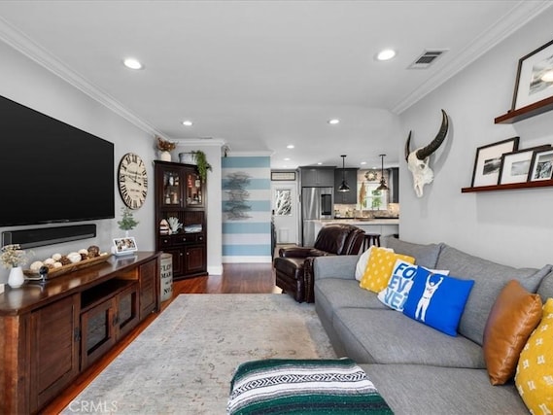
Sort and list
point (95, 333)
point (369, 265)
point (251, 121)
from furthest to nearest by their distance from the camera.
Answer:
point (251, 121) > point (369, 265) > point (95, 333)

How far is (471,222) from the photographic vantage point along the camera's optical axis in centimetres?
229

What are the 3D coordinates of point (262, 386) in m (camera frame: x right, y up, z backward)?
(-0.06, -0.70, -1.05)

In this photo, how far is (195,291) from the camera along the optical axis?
3992 mm

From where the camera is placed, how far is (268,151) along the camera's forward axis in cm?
601

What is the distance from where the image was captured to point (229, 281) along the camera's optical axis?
458 centimetres

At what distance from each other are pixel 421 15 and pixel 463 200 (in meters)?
1.49

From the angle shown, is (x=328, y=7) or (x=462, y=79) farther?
(x=462, y=79)

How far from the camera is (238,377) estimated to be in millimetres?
1135

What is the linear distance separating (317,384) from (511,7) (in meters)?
2.48

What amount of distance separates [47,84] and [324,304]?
3134 mm

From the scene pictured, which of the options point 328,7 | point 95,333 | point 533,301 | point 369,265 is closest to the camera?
point 533,301

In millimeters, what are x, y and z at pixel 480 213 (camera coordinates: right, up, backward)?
(1603, -46, -2206)

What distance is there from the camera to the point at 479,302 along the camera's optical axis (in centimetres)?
160

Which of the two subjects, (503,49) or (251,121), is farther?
(251,121)

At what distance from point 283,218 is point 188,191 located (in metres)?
4.76

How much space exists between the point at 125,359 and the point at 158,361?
29cm

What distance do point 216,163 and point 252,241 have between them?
2059 millimetres

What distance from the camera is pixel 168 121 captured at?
3873mm

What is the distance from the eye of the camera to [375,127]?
176 inches

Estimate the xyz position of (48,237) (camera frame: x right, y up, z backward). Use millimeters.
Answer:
(-1875, -246, -2102)

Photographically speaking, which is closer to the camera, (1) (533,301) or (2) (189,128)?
(1) (533,301)

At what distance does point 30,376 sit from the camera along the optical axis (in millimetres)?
1426
